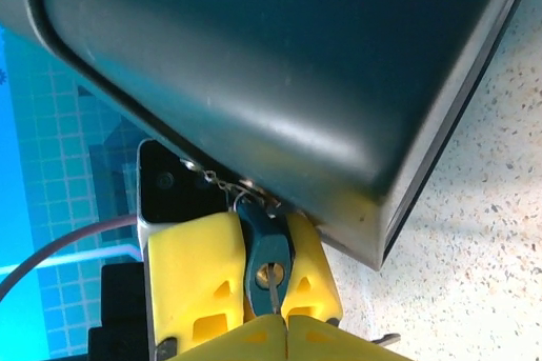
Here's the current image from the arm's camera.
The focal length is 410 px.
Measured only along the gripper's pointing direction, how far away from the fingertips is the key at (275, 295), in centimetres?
2.2 centimetres.
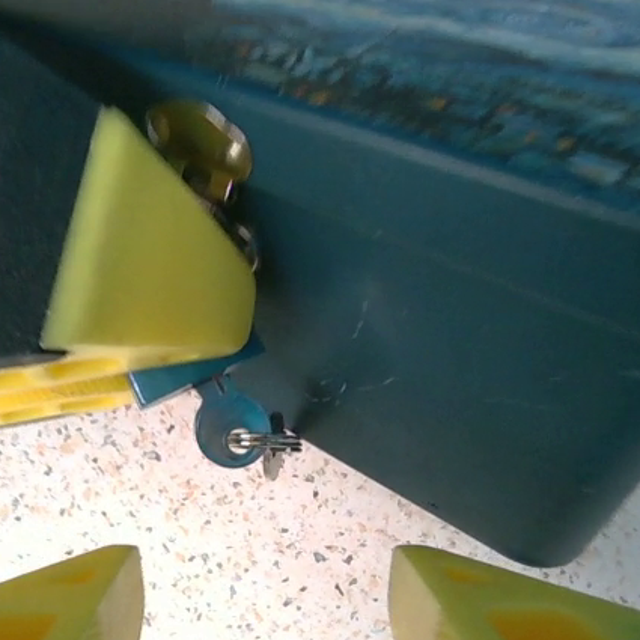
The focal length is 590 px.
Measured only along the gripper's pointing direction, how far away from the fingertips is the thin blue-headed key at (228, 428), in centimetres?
2.3 centimetres.
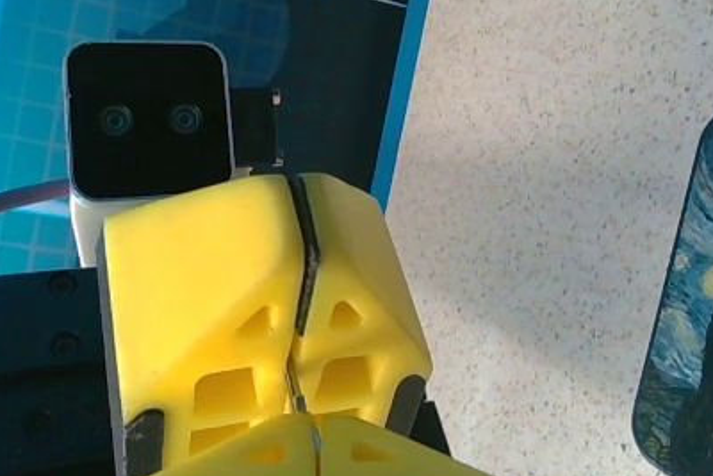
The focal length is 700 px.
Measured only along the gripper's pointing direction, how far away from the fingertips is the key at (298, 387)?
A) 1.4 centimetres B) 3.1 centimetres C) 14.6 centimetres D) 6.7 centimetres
A) 1.4 centimetres
